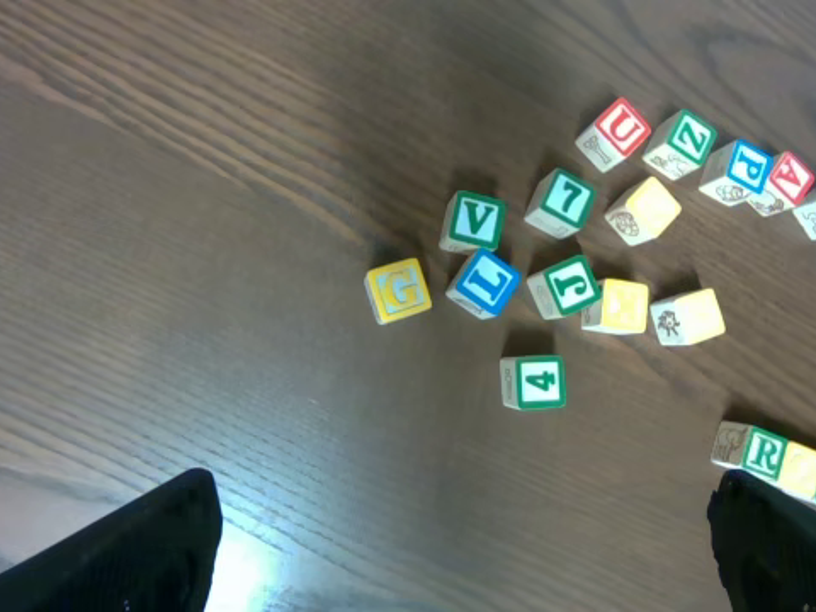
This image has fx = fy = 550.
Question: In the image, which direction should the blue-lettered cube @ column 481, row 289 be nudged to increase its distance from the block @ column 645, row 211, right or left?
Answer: left

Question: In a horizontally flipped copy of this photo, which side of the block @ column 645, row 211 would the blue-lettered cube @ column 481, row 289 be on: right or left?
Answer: right

